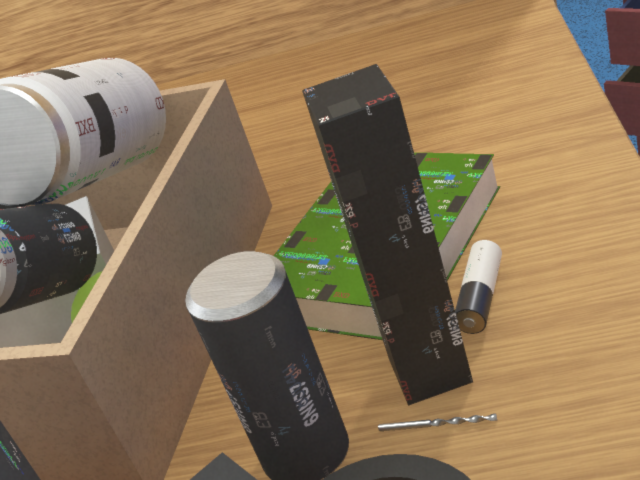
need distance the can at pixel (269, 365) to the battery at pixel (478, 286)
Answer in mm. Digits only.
178
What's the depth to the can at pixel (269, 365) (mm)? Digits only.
468
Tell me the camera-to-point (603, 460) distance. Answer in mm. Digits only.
482
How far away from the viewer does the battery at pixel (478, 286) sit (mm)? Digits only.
589
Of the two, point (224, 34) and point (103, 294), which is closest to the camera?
point (103, 294)
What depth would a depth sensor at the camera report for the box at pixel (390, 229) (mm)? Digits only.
482
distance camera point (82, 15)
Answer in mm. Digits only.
1014
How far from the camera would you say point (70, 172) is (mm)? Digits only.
604
